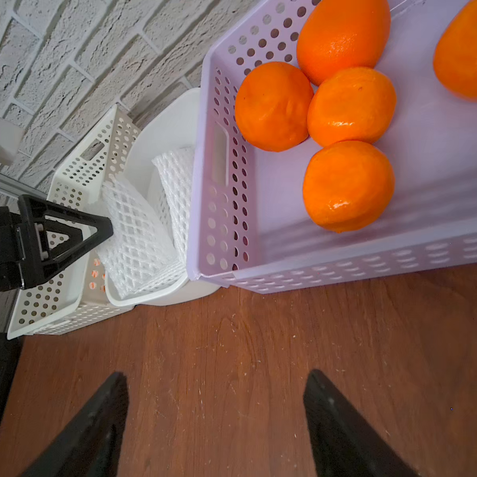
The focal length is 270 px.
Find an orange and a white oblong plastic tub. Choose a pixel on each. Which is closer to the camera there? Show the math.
Orange: pixel (348, 189), depth ≈ 17.8 cm
White oblong plastic tub: pixel (170, 131), depth ≈ 37.7 cm
Depths: 17.8 < 37.7
Answer: orange
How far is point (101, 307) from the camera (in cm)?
33.5
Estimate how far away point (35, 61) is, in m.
0.470
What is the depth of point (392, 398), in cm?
16.2
